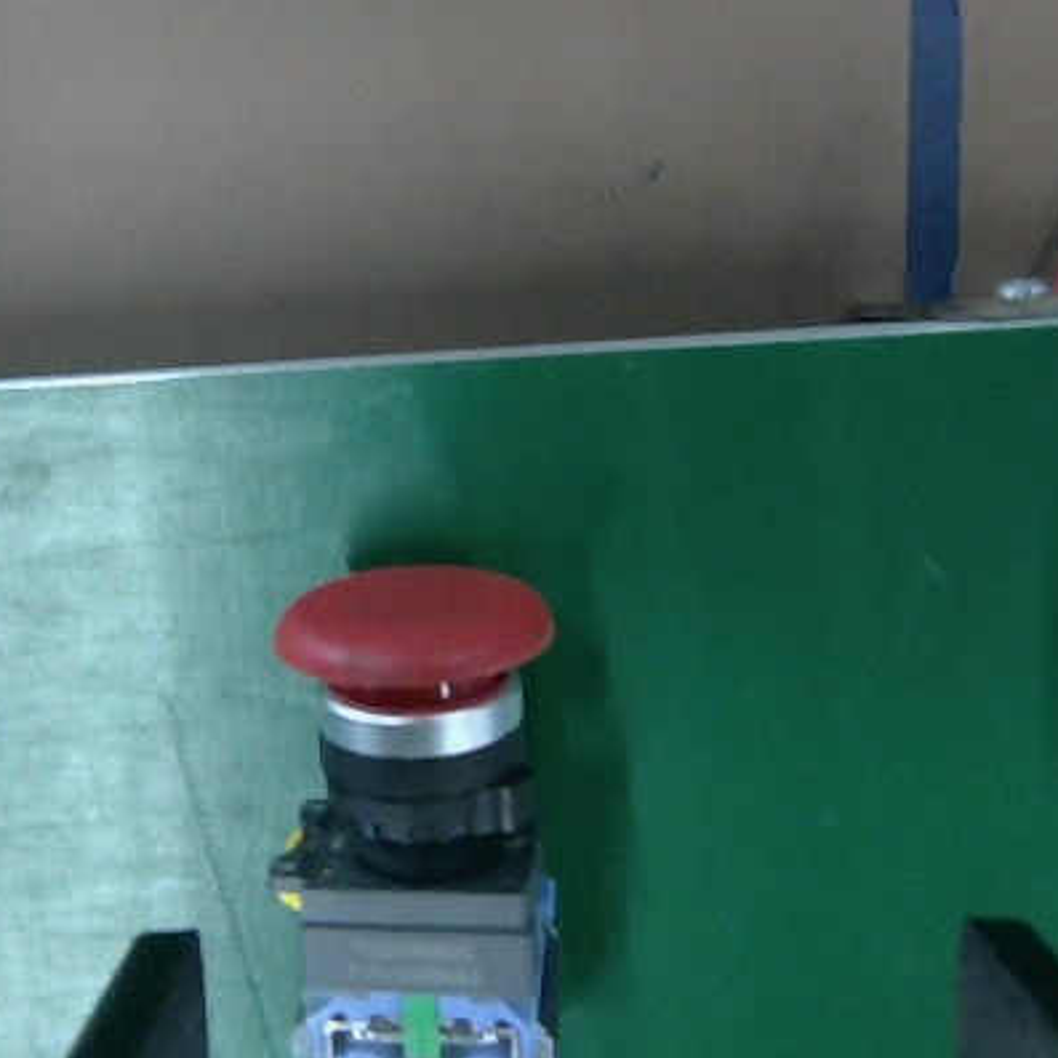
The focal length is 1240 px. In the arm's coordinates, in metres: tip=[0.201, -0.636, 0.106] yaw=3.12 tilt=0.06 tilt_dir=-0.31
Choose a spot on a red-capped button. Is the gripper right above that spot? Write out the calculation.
Red-capped button: pixel (409, 638)
Going straight down, the gripper lands at: (571, 840)
Gap right in the picture: about -0.023 m
Gap up in the picture: about 0.038 m
Picture right, in the arm's axes = (cos(yaw), sin(yaw)) = (cos(3.12), sin(3.12)) = (-1.000, 0.022)
Picture up, in the arm's axes = (-sin(yaw), cos(yaw)) = (-0.022, -1.000)
Move = gap right * picture right + gap up * picture up = -0.023 * (-1.000, 0.022) + 0.038 * (-0.022, -1.000) = (0.022, -0.039) m
Target = tip + move = (0.201, -0.636) + (0.022, -0.039) = (0.223, -0.675) m
Distance to move = sqrt(0.022^2 + (-0.039)^2) = 0.045 m
Lined up (within 0.02 m)? 0.045 >= 0.02, so no
